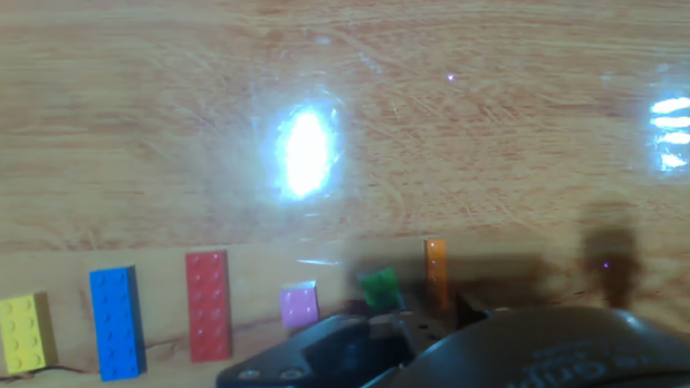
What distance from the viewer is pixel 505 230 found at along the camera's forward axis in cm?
23.8

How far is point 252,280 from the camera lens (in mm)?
234

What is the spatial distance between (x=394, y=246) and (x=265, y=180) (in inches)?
2.69

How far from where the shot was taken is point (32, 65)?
9.22 inches

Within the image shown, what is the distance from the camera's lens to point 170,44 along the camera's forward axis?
0.775 ft

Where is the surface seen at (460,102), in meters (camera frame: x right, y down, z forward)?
(0.055, -0.044, 0.239)

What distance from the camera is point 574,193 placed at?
24.0cm

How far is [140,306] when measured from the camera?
0.23 meters

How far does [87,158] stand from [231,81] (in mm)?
74

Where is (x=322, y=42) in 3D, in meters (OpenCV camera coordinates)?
(-0.011, -0.071, 0.238)

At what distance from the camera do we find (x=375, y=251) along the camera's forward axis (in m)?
0.24

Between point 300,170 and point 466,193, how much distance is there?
0.08m

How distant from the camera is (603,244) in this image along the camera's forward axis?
0.24m

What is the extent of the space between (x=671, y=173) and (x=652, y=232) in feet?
0.10

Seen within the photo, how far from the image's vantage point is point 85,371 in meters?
0.23

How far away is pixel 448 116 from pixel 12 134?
20.0 centimetres

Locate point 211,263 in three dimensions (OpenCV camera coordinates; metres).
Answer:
(-0.059, 0.031, 0.225)
